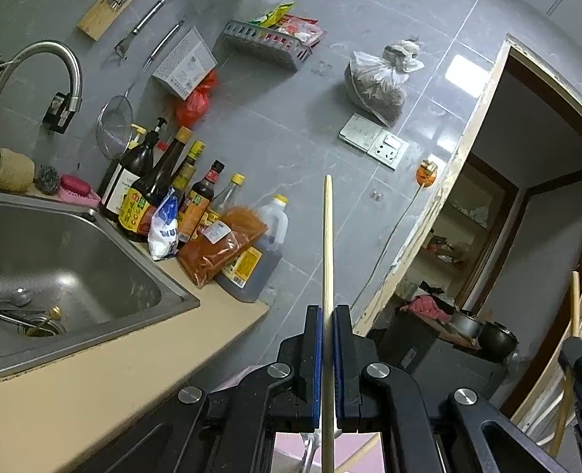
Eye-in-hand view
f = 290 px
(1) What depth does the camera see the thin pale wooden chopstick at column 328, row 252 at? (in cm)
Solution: 15.0 cm
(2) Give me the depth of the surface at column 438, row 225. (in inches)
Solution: 74.9 in
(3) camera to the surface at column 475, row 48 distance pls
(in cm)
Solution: 64.8 cm
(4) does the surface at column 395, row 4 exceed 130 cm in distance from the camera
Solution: no
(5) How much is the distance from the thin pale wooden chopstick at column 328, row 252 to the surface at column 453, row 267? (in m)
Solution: 2.063 m
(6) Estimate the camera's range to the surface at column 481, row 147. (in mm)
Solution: 1726 mm
